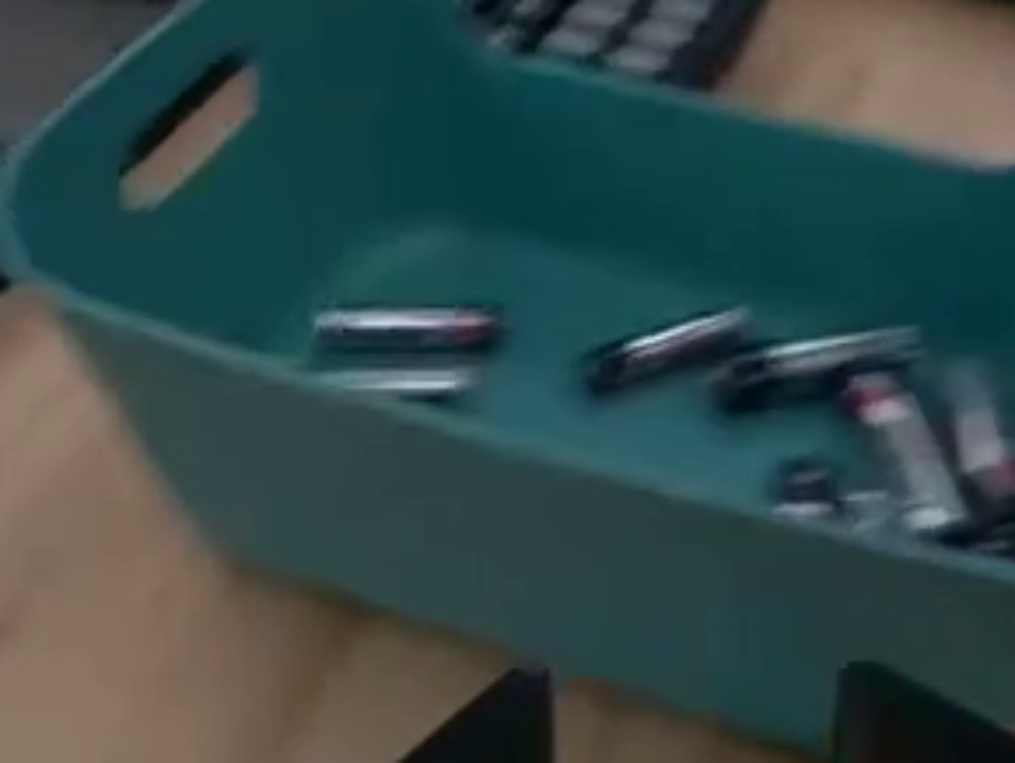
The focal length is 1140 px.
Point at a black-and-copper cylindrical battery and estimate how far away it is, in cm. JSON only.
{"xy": [694, 341], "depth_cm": 26.6}
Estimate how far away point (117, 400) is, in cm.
18.6
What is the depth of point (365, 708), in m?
0.21
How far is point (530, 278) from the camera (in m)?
0.29
